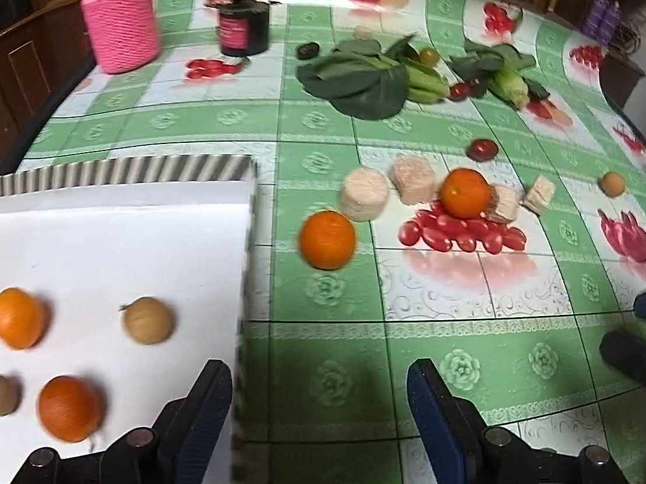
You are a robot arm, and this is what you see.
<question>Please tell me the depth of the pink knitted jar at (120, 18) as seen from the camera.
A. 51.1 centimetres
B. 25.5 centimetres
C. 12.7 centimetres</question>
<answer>B</answer>
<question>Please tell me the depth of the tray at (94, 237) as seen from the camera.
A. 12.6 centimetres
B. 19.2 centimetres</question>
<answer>B</answer>
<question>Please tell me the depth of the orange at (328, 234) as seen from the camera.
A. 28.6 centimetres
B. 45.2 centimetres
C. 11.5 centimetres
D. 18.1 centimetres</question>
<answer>D</answer>
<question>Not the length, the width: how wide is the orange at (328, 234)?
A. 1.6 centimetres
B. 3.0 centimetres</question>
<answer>B</answer>
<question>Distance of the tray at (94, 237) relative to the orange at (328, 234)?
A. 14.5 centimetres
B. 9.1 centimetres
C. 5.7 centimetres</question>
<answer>A</answer>
